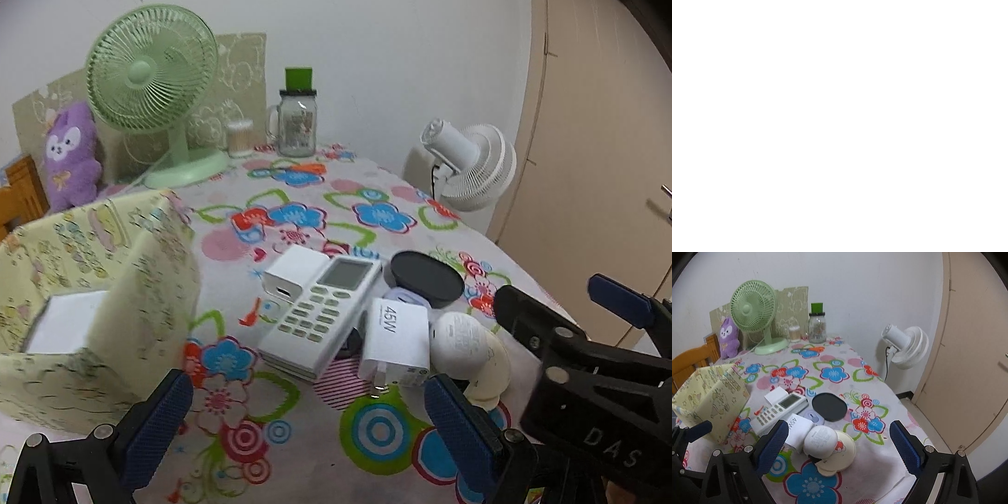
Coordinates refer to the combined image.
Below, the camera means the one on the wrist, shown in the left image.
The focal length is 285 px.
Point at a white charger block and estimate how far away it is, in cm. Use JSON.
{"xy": [288, 273], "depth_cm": 22.8}
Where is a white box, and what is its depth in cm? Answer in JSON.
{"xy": [64, 320], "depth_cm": 19.9}
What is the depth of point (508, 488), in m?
0.042
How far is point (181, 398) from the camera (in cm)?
9.6
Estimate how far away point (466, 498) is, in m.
0.119
